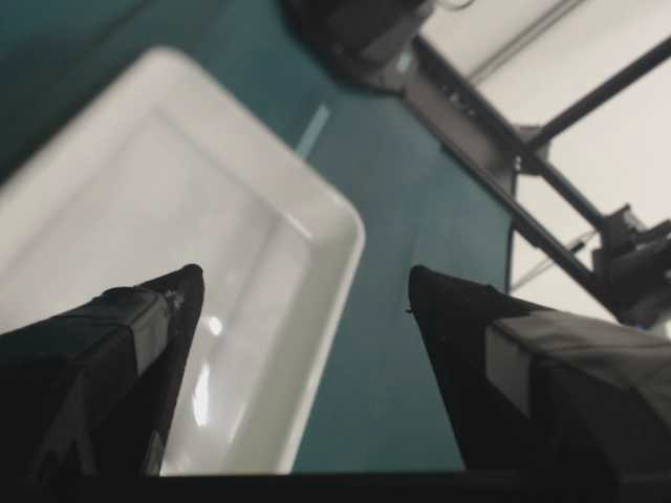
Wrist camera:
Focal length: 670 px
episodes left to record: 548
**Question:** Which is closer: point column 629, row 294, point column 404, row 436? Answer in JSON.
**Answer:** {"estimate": "point column 404, row 436"}

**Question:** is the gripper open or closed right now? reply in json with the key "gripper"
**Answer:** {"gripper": "open"}

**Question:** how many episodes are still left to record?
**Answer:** 548 episodes

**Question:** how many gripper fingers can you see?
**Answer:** two

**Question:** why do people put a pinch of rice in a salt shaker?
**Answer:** the rice soaks up moisture so the salt doesn't clump.

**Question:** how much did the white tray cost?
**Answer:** i can't tell what the tray cost from a photo.

